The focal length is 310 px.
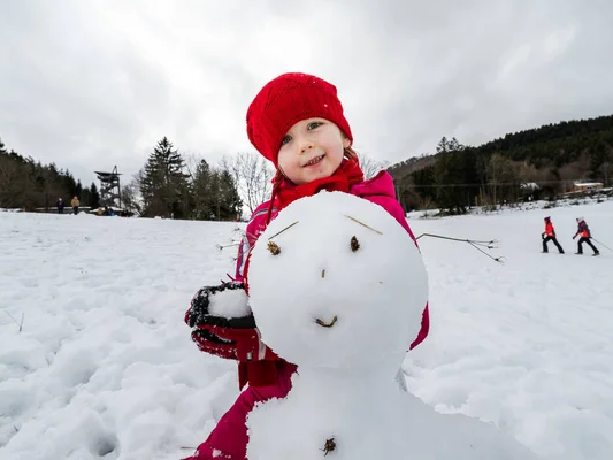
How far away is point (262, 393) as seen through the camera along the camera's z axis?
1.20 metres

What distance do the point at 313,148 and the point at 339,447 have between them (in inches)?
35.8

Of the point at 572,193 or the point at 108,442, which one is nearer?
the point at 108,442

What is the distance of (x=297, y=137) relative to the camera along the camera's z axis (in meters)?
1.19

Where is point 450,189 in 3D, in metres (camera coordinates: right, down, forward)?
(16.14, -4.61, 33.92)

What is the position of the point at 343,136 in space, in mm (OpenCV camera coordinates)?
(162, -414, 1341)

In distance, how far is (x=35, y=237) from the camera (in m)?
7.93

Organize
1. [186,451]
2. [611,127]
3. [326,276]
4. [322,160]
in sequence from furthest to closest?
[611,127], [186,451], [322,160], [326,276]

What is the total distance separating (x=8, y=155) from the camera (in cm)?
3709

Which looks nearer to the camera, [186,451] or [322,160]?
[322,160]

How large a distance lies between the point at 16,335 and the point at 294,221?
2988 mm

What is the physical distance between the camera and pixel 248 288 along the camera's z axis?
72 centimetres

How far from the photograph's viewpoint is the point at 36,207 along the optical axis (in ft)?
98.1

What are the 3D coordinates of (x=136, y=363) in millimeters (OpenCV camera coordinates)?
(-1245, 979, 2268)

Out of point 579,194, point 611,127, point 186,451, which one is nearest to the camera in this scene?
point 186,451

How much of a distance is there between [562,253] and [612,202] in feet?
75.1

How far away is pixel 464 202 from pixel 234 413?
38329mm

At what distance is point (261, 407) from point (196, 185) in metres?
35.7

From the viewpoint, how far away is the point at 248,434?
2.72 ft

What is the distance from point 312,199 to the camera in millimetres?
754

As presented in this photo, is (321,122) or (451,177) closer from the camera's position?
(321,122)

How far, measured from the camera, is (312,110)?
1.19 metres

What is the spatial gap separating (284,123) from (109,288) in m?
3.79
